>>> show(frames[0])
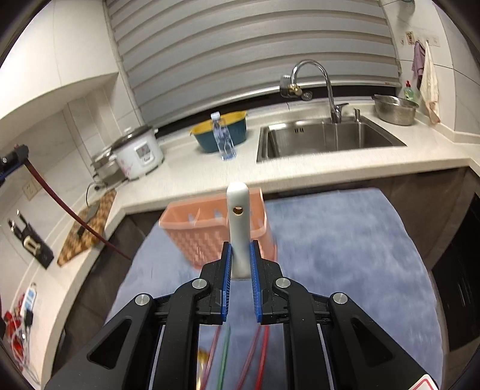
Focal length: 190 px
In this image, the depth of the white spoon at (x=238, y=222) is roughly 110 mm.
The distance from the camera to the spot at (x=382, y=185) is 455 mm.
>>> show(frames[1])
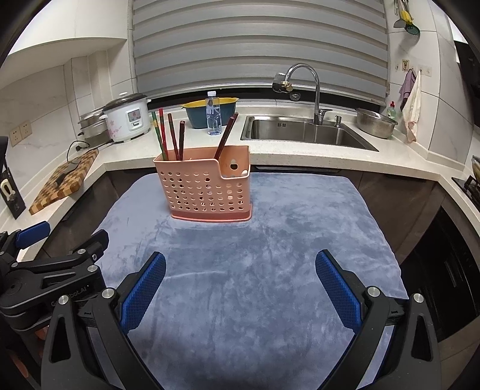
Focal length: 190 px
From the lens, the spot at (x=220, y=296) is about 254 mm away.
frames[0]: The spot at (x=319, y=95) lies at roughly 859 mm from the camera.
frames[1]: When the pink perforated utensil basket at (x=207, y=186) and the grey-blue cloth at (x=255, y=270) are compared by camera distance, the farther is the pink perforated utensil basket.
